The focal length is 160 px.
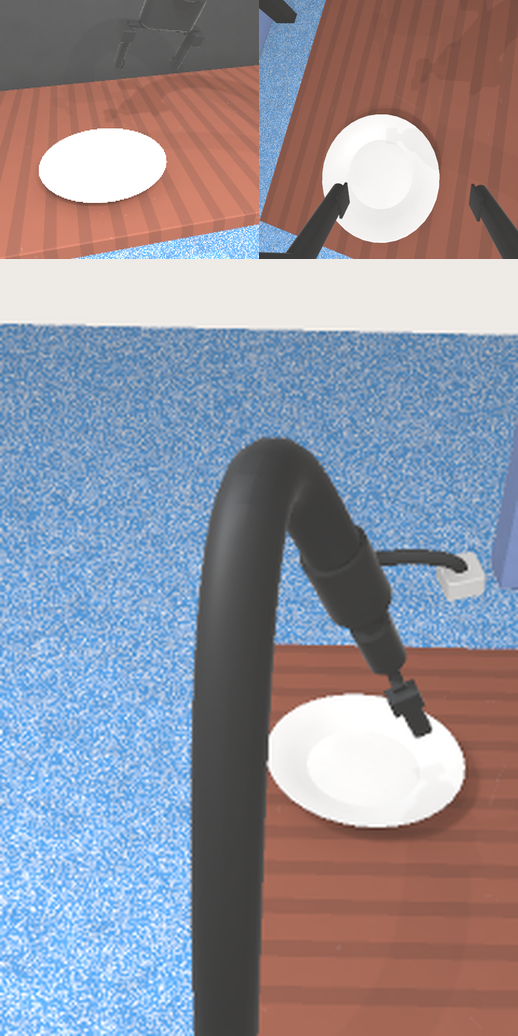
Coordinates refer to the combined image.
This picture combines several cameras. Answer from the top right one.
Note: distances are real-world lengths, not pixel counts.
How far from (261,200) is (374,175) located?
138.5 centimetres

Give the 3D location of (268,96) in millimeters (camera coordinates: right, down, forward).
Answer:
(-1013, -283, 1460)

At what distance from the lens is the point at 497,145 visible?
0.28m

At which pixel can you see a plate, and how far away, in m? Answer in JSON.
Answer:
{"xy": [383, 177], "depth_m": 0.336}

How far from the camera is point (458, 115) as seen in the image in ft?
1.03

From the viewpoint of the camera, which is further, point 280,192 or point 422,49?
point 280,192

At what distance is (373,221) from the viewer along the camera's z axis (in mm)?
318

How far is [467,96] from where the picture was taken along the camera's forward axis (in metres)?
0.32

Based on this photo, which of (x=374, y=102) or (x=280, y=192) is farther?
(x=280, y=192)

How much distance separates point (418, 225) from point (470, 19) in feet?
1.44

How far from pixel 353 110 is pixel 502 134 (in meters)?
0.32

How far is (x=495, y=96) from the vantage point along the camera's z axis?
300mm

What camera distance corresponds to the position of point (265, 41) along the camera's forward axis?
160.1cm

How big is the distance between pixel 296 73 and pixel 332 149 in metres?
1.34

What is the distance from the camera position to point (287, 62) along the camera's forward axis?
57.94 inches

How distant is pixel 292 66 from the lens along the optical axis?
56.96 inches

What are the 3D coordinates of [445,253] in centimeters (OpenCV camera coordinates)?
(10.3, 22.3, 28.1)

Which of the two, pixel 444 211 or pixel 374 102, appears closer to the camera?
pixel 444 211
